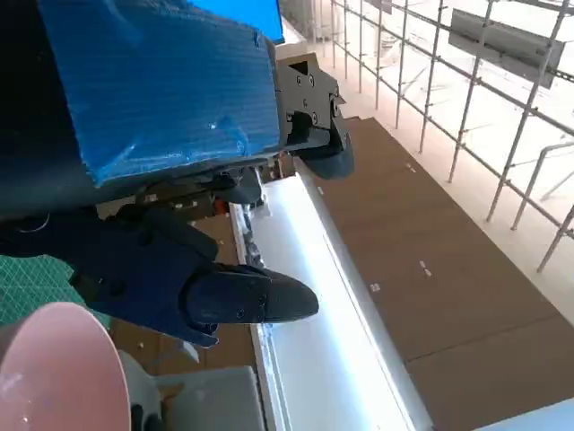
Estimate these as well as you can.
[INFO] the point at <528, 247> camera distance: 2.64 m
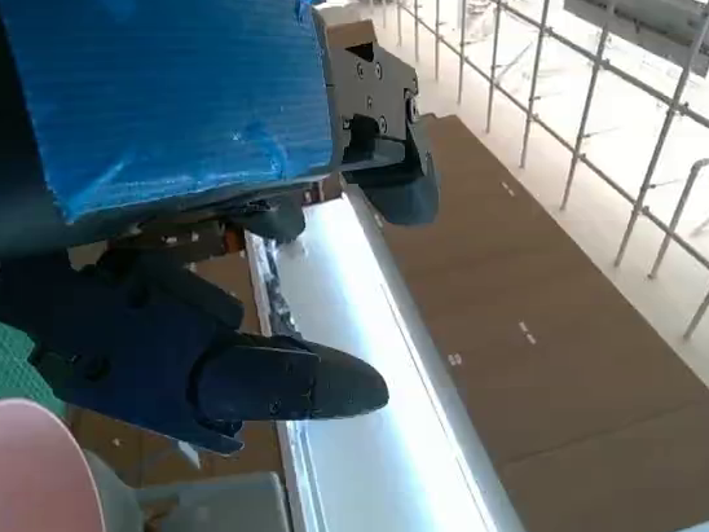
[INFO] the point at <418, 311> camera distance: 2.47 m
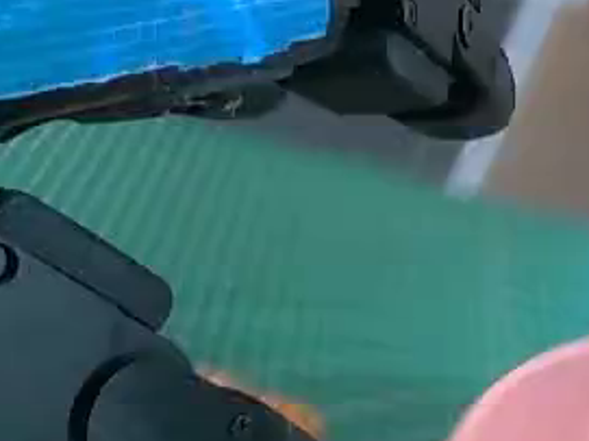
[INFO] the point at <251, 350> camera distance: 0.33 m
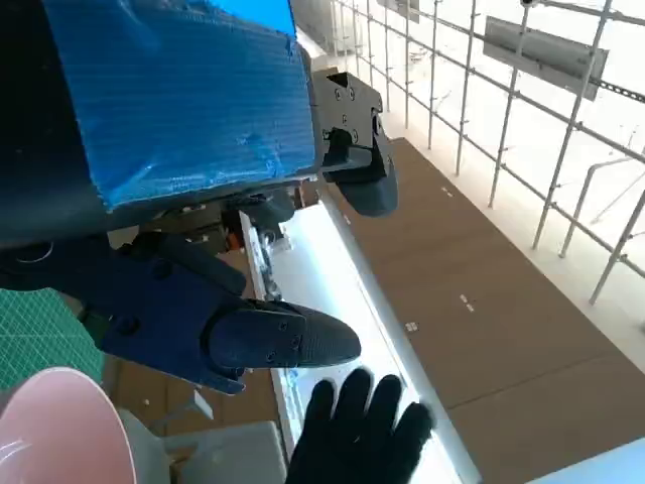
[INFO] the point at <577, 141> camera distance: 2.66 m
